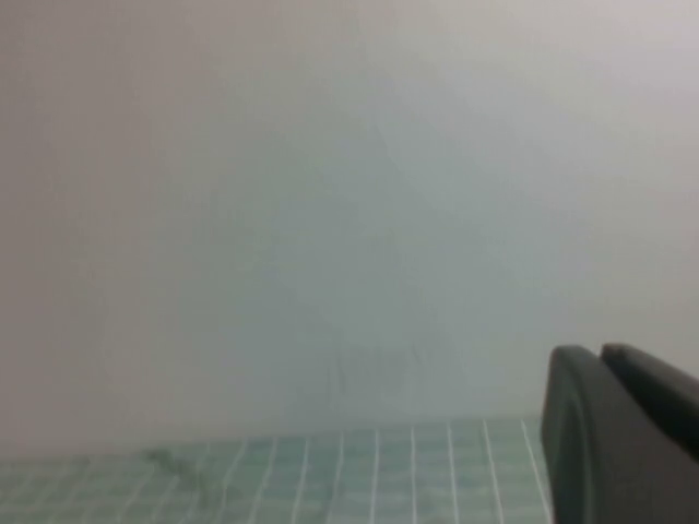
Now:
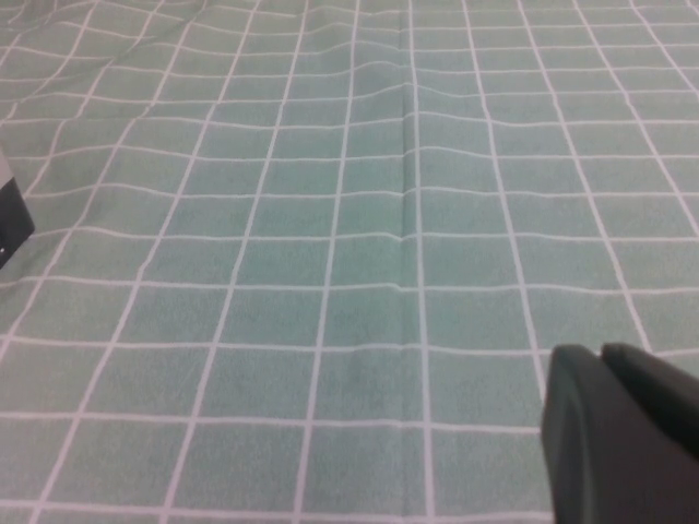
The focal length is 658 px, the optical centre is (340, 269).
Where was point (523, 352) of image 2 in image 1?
out of view
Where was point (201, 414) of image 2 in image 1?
out of view
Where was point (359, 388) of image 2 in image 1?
out of view
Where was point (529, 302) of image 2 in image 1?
out of view
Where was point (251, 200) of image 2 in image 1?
out of view
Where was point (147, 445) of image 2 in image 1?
out of view
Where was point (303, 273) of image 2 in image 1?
out of view
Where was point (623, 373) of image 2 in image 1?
on the gripper
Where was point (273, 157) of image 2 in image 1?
out of view
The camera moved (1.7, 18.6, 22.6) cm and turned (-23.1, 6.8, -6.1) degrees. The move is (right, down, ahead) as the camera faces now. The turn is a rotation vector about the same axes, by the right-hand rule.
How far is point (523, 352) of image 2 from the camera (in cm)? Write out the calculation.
Same point in image 1: out of view, so can't triangulate
Depth by eye ≈ 28.7 cm
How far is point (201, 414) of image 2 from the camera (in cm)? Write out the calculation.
Same point in image 1: out of view, so can't triangulate
Depth by eye ≈ 27.2 cm
